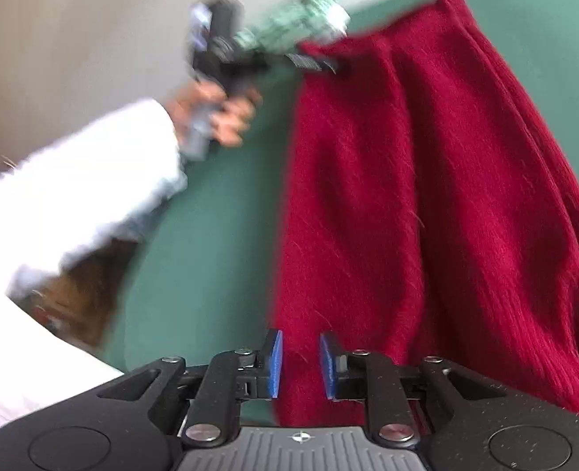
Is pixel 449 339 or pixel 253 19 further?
pixel 253 19

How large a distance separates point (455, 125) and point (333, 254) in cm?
13.9

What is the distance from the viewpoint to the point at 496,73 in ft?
0.726

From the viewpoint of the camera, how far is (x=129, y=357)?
343mm

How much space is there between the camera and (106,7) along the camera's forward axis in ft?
1.838

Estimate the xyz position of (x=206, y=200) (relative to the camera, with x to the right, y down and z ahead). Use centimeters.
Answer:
(-11.3, -4.8, 43.4)

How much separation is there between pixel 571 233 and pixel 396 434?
17.5cm

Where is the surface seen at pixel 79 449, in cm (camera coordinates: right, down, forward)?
(-3.8, 3.7, 4.0)

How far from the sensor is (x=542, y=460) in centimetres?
3.3

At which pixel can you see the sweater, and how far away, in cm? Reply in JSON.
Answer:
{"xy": [433, 212], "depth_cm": 20.5}

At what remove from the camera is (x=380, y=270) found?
21.0cm

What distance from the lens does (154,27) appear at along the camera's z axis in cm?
62.1

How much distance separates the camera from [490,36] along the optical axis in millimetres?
306

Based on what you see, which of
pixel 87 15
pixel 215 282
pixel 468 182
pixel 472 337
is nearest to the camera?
pixel 472 337

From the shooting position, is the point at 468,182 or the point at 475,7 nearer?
the point at 468,182

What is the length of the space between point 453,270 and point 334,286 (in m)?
0.077

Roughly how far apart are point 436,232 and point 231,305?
19.0cm

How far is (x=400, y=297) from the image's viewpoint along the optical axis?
19.0cm
